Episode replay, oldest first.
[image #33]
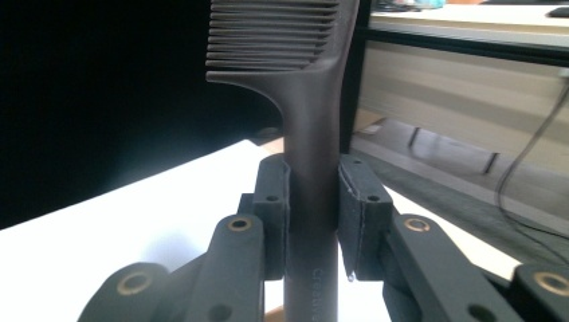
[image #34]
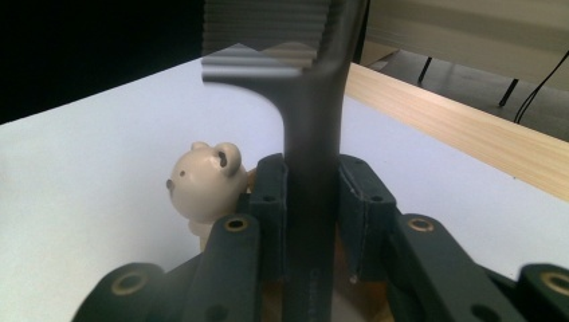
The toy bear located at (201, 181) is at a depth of 0.3 feet.
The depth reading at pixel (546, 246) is 0.5 feet.
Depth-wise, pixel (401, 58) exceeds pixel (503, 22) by 2.9 feet.
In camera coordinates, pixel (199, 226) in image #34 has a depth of 0.3 feet.
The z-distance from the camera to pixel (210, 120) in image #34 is 1.0 feet.
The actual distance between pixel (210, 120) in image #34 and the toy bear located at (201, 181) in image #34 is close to 0.7 feet.
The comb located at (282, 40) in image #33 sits 0.3 feet from the camera.
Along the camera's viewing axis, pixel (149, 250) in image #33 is 1.1 feet out.
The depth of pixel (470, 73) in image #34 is 5.6 feet.
